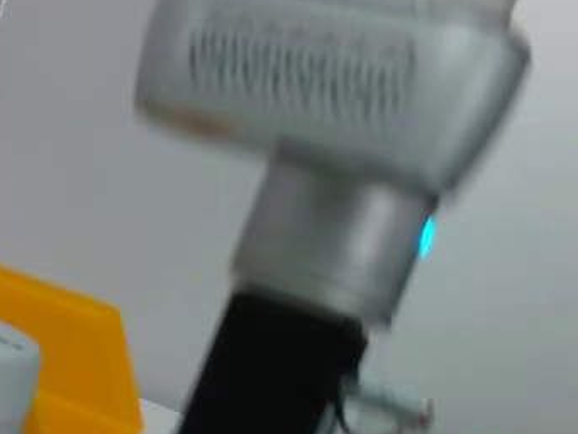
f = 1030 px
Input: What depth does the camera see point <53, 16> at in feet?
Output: about 2.9 feet
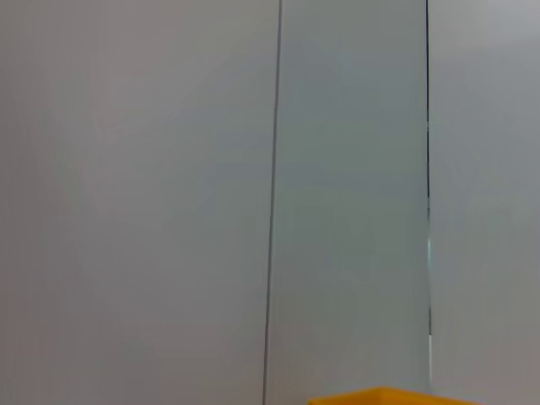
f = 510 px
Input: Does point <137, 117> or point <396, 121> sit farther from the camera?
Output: point <396, 121>
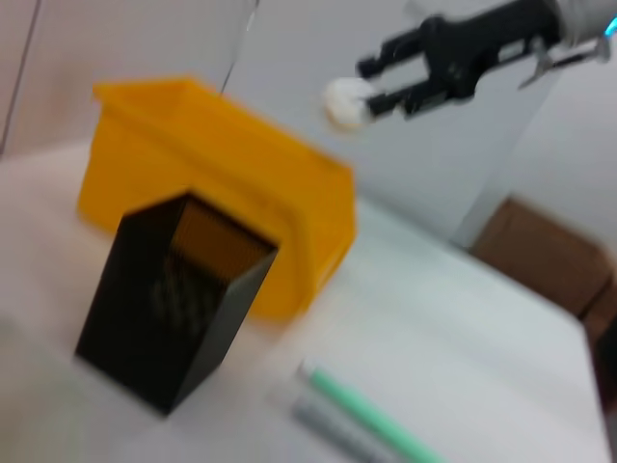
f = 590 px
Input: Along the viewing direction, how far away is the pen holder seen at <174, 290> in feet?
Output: about 1.1 feet
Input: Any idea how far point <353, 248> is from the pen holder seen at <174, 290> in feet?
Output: about 1.3 feet
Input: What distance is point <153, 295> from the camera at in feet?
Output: about 1.1 feet
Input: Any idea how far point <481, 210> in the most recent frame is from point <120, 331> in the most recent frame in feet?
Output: about 8.2 feet
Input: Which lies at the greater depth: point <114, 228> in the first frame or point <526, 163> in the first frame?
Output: point <526, 163> in the first frame
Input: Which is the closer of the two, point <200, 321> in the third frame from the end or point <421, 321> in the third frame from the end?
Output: point <200, 321> in the third frame from the end
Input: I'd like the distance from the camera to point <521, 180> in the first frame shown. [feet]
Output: about 8.5 feet
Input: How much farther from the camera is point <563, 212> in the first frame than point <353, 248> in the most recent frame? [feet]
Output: 6.3 feet
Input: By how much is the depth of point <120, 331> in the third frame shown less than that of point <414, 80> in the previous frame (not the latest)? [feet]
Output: 1.9 feet
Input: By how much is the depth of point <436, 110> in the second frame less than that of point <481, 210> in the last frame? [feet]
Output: 5.7 feet
